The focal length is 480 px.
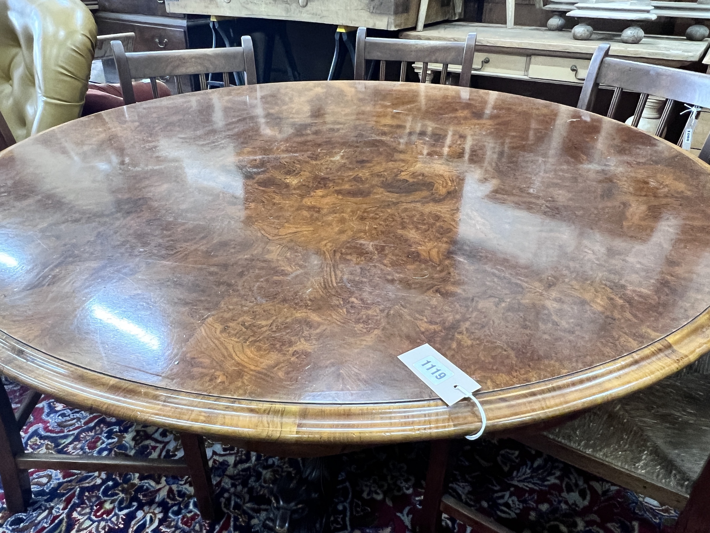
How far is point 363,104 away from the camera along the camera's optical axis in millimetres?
1399

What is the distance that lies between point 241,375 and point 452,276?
31 cm

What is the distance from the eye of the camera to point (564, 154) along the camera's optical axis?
104 cm

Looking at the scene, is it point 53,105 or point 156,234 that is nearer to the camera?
point 156,234

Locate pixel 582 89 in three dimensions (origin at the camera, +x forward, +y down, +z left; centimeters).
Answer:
(160, -59, -76)

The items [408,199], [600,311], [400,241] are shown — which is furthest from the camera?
[408,199]

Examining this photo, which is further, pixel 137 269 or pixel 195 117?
pixel 195 117

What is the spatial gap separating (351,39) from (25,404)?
2245 millimetres

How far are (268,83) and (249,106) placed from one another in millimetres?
324

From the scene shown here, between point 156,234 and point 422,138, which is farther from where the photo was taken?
point 422,138

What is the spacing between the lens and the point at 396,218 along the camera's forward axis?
796mm

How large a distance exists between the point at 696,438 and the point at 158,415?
0.80 metres

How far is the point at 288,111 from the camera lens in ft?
4.38

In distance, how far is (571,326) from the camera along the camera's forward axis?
1.82 ft

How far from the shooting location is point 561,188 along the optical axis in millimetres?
887

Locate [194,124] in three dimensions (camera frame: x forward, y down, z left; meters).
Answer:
(1.20, -0.35, 0.40)

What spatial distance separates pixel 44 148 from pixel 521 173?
0.99 m

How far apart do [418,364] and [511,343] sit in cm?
11

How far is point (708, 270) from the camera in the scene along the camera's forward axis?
0.65 m

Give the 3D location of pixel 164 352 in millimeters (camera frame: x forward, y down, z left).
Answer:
(521, 93, 207)

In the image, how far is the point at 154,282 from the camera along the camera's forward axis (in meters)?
0.62

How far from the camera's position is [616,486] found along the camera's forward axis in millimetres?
1153

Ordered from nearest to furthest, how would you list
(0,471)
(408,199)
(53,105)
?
(408,199) → (0,471) → (53,105)
